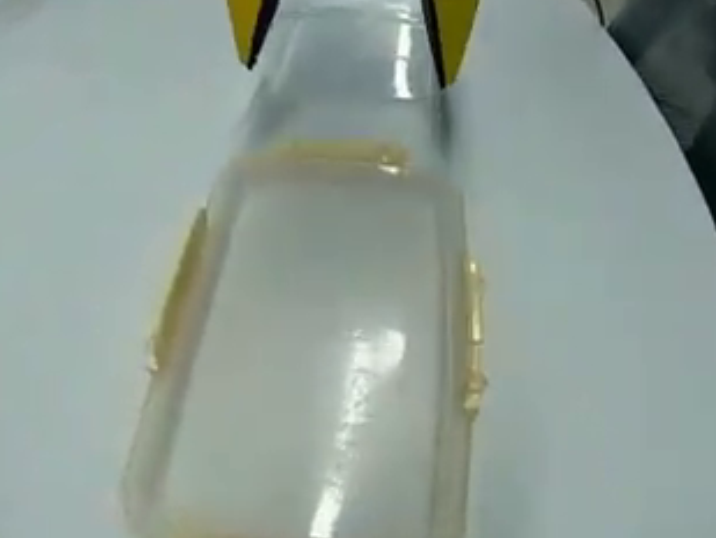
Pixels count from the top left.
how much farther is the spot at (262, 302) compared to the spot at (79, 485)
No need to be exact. Approx. 47 millimeters
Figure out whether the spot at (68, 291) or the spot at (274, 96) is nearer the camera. The spot at (68, 291)
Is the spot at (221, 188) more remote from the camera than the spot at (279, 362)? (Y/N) Y
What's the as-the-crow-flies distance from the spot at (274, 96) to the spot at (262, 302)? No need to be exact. Approx. 148 millimeters
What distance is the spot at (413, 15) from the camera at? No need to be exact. Approx. 361 millimeters
